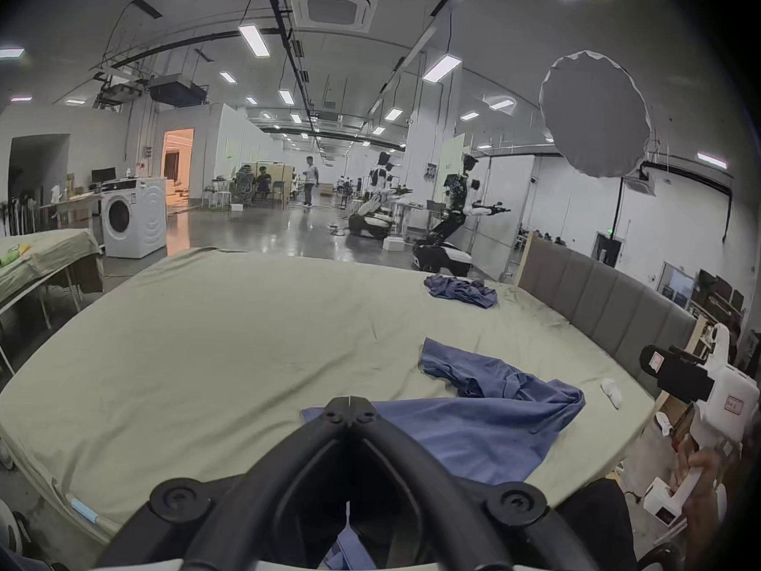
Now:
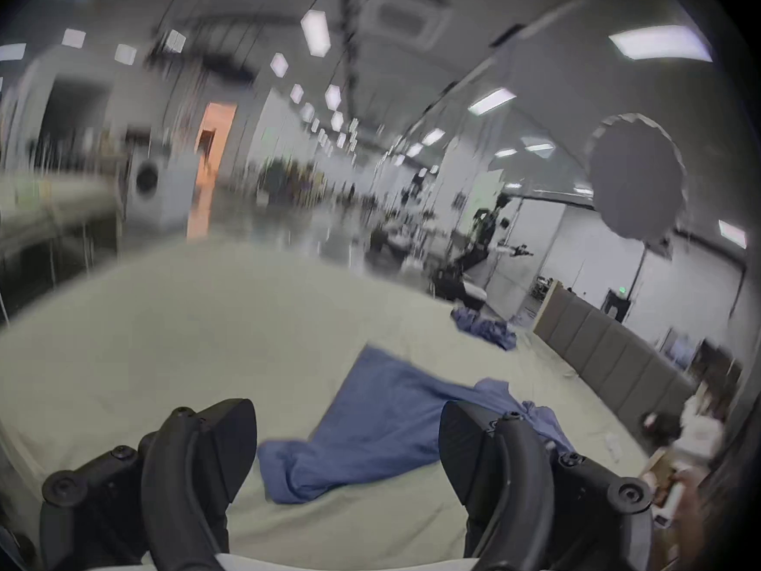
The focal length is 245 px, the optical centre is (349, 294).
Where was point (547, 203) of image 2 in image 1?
[516, 158]
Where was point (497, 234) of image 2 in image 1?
[470, 196]
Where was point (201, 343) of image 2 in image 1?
[178, 351]
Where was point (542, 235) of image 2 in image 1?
[517, 190]
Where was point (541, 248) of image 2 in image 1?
[518, 202]
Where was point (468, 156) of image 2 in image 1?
[432, 126]
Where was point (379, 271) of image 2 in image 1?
[362, 253]
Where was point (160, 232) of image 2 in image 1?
[141, 258]
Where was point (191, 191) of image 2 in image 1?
[164, 215]
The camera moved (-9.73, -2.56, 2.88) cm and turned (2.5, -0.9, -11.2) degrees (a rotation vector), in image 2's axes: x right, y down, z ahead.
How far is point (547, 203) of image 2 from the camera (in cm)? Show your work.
Same point in image 1: (516, 158)
Lens distortion: too large to triangulate
Depth by eye ≈ 243.7 cm
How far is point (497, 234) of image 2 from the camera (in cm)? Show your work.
Same point in image 1: (470, 196)
Lens distortion: too large to triangulate
Depth by eye ≈ 242.6 cm
